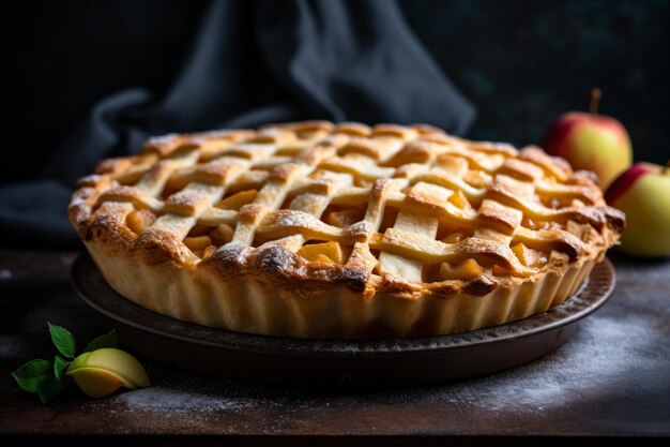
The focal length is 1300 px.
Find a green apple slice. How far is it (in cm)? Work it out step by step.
Position in the image: (107, 372)
Opposite edges: (66, 372), (146, 372)
Span in the image = 146 - 66 = 80 px
Actual span ≈ 4.0 cm
Depth = focal length * actual span / span in the image = 1300 * 4.0 / 80 = 65.0 cm
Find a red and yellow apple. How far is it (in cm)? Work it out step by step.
Position in the image: (591, 143)
Opposite edges: (552, 124), (632, 162)
Span in the image = sqrt((632 - 552)^2 + (162 - 124)^2) = 89 px
Actual span ≈ 6.6 cm
Depth = focal length * actual span / span in the image = 1300 * 6.6 / 89 = 96.4 cm
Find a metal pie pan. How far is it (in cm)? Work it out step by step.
Position in the image: (337, 353)
Opposite edges: (80, 297), (564, 340)
Span in the image = sqrt((564 - 80)^2 + (340 - 297)^2) = 486 px
Actual span ≈ 24.9 cm
Depth = focal length * actual span / span in the image = 1300 * 24.9 / 486 = 66.6 cm
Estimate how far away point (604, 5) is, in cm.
107.7
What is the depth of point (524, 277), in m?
0.67
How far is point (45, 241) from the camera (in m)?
0.92
